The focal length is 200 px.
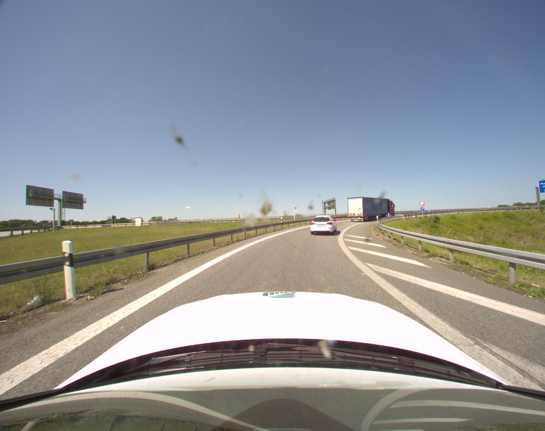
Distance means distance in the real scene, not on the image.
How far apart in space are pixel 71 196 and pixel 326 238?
7064 cm

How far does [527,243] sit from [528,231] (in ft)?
29.0

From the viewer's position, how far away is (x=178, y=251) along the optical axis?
8703 millimetres

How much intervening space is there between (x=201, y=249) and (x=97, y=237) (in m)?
11.0

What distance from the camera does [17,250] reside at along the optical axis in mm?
8846

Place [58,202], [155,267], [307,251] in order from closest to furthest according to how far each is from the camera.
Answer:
[155,267] < [307,251] < [58,202]

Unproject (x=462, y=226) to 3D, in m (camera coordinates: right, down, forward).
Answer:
(33.47, 2.24, 36.61)

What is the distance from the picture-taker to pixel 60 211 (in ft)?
164

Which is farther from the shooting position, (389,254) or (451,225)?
(451,225)

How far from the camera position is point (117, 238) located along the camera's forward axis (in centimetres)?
1371

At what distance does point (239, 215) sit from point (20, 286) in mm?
46459

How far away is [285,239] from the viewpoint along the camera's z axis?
12.8 m

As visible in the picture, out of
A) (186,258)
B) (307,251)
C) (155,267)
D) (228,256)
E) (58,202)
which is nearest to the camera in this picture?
(155,267)

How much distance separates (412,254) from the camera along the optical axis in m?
8.04

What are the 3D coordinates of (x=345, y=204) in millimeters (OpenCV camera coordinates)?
(11539, -1606, 33774)

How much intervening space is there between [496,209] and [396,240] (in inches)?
2410

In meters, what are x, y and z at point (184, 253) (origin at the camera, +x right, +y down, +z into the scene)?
(-3.69, 1.56, 8.20)

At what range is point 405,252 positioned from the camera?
8.43 meters

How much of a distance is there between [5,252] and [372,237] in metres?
18.4

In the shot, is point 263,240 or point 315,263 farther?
point 263,240

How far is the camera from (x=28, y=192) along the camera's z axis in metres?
43.9

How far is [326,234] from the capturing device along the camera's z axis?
15.5 m

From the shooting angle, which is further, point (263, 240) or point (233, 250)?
point (263, 240)
